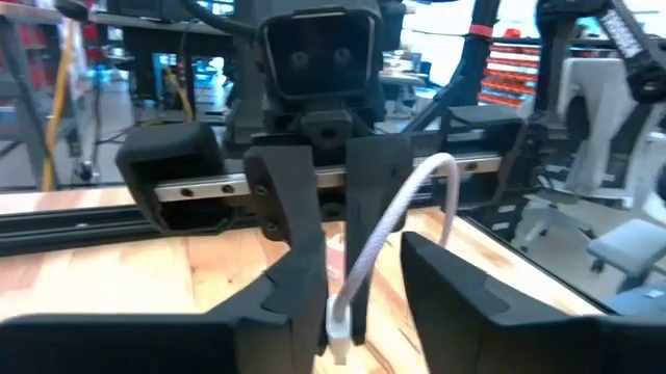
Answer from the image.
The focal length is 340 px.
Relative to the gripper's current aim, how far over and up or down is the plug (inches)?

left: 0.4 inches, down: 0.9 inches

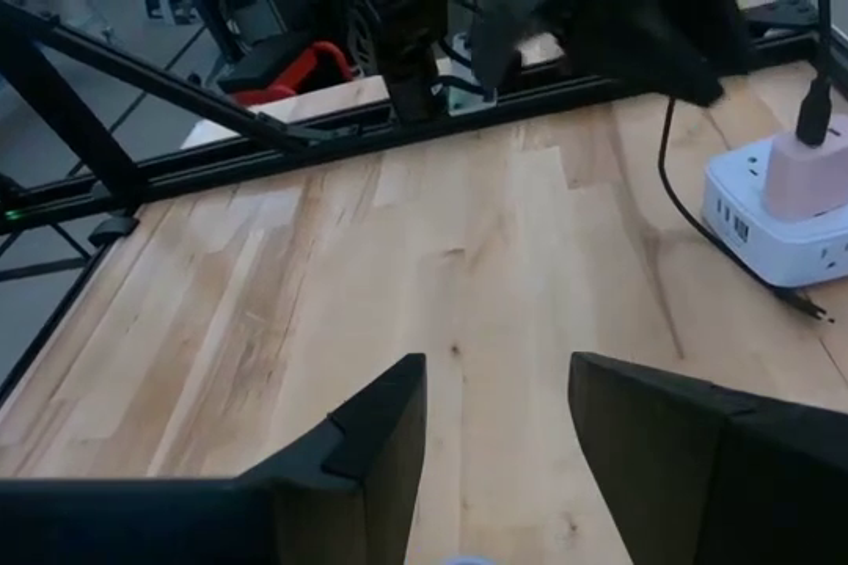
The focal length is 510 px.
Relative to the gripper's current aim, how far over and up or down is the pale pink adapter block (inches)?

right: 7.2 inches, up: 0.7 inches

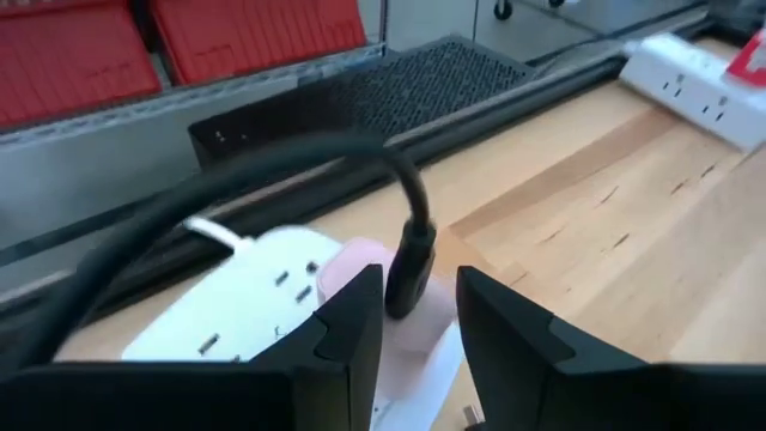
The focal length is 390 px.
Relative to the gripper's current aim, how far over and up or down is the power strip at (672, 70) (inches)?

right: 10.0 inches, up: 2.5 inches

